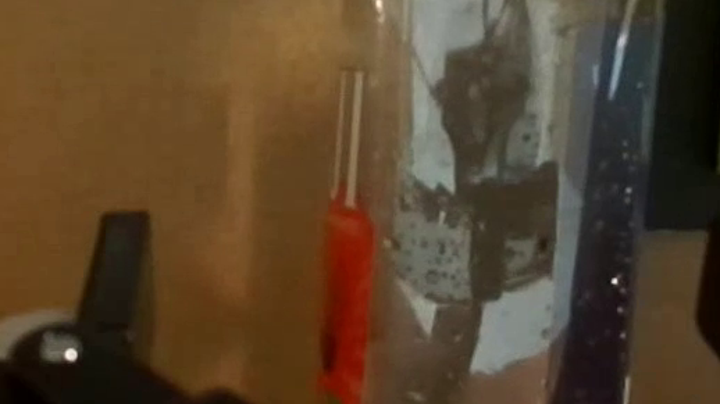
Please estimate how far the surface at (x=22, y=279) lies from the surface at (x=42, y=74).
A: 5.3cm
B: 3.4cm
A
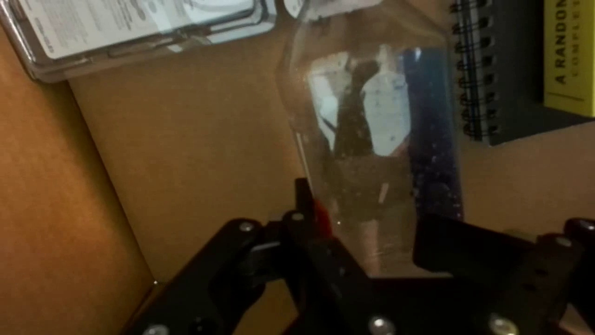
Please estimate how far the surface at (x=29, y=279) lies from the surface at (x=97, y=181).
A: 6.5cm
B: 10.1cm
A
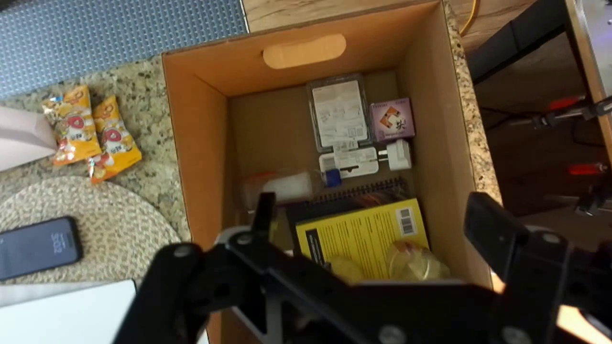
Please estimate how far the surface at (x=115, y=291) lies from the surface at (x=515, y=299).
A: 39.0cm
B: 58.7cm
B
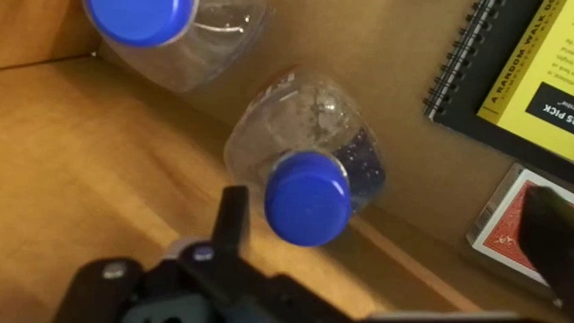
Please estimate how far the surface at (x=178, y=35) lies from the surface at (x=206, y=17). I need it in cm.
2.4cm.
